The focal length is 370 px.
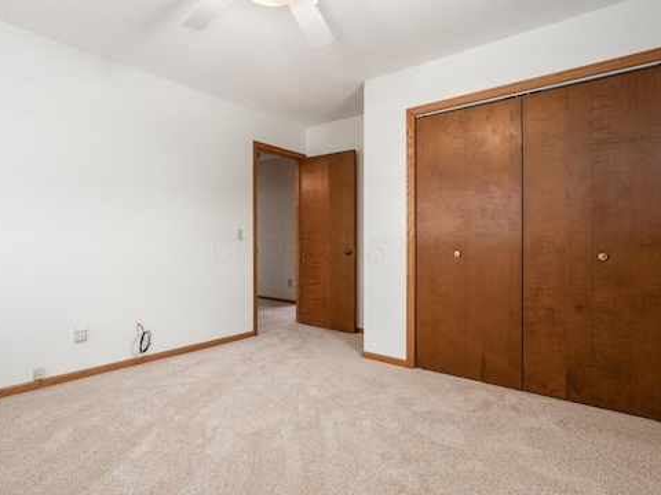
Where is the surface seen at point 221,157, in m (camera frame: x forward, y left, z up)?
(3.58, 1.09, 0.89)

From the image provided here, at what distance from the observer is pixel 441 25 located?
95.6 inches

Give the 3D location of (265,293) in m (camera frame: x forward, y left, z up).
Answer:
(6.73, 1.23, -0.85)

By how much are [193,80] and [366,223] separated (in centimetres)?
196

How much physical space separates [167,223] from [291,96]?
1678 millimetres

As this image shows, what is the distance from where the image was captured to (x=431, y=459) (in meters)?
1.74

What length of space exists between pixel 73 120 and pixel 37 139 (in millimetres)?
287

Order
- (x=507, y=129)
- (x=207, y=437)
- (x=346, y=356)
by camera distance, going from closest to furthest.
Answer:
(x=207, y=437) → (x=507, y=129) → (x=346, y=356)

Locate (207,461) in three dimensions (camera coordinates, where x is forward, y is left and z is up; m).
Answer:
(1.63, 0.56, -0.97)

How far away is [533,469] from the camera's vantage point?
1.70 meters

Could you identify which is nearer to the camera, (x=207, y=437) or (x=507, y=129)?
(x=207, y=437)

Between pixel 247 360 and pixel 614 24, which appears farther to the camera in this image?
pixel 247 360

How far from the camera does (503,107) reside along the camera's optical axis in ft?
8.78

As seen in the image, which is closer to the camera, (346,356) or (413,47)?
(413,47)

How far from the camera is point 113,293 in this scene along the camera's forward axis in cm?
276

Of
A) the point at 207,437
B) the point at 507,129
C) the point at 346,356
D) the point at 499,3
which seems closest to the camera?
the point at 207,437

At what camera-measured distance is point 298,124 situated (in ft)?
14.7

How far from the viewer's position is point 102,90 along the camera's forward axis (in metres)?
2.68

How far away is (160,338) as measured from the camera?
3053mm

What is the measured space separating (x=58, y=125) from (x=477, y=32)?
9.60 ft

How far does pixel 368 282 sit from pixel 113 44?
105 inches

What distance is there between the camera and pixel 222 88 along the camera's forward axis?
10.9 ft

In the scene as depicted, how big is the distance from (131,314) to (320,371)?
1579mm
